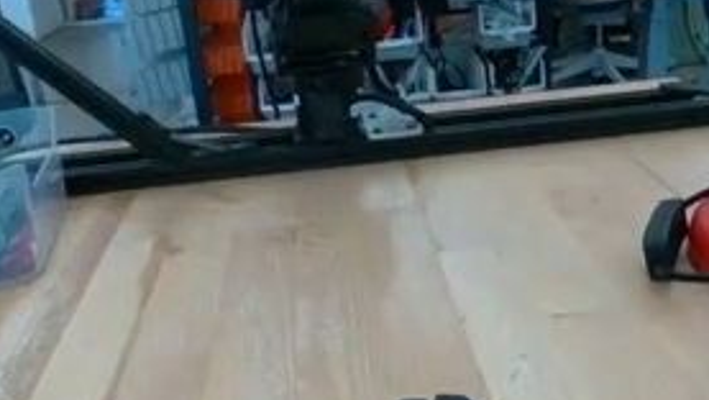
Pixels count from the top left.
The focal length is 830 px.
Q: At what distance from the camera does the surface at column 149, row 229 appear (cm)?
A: I'd estimate 64.2 cm.
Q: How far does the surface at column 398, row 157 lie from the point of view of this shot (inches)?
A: 29.7 in, roughly.
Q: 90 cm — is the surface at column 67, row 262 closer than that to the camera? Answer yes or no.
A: yes
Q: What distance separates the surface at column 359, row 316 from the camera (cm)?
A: Roughly 47.9 cm.
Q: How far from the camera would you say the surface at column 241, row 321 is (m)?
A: It's 0.486 m away.
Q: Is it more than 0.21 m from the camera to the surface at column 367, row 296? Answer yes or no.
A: yes
